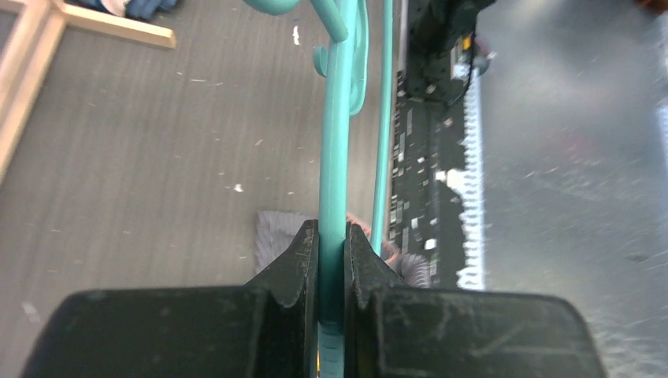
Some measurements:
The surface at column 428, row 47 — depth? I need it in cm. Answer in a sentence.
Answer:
The surface at column 428, row 47 is at a depth of 49.0 cm.
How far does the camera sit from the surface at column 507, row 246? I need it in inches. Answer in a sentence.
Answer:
Measured from the camera, the surface at column 507, row 246 is 18.0 in away.
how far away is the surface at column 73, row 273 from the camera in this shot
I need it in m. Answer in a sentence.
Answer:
Looking through the camera, the surface at column 73, row 273 is about 0.360 m away.
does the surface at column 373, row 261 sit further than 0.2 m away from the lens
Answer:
no
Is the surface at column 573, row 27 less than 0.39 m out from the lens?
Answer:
no
